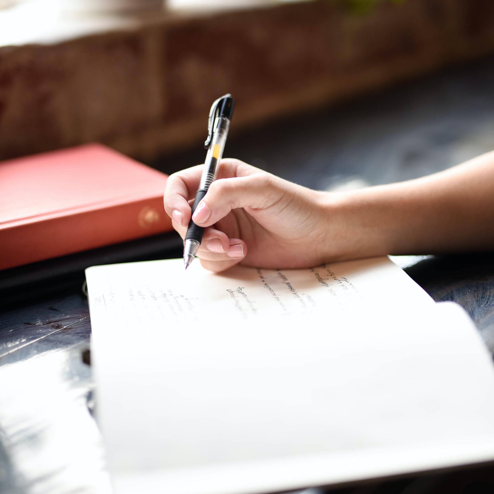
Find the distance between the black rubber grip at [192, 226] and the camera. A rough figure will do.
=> Roughly 53 cm.
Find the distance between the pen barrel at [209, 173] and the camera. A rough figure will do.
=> Roughly 55 cm.
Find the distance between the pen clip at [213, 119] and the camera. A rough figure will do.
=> Roughly 58 cm.
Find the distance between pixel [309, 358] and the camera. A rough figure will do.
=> Roughly 43 cm.
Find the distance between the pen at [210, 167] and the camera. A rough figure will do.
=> Roughly 55 cm.
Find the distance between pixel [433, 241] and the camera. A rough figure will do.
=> Roughly 58 cm.
